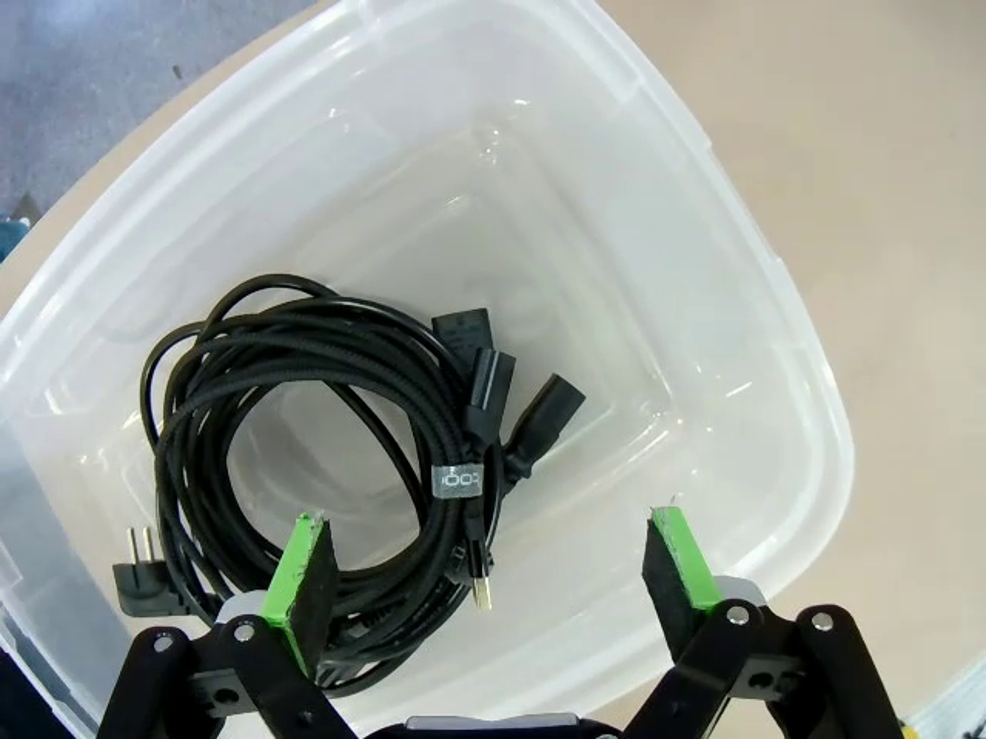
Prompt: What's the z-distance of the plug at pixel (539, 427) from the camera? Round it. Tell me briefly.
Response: Relative to the camera, the plug at pixel (539, 427) sits at a depth of 9 inches.

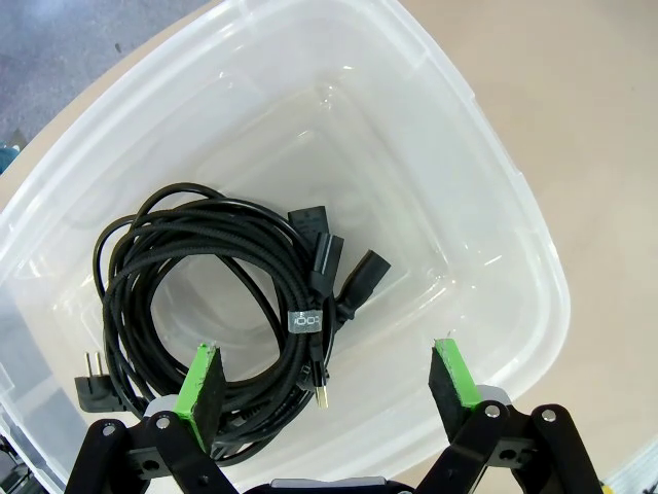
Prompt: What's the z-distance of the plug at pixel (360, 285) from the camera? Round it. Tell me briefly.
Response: Relative to the camera, the plug at pixel (360, 285) sits at a depth of 9 inches.

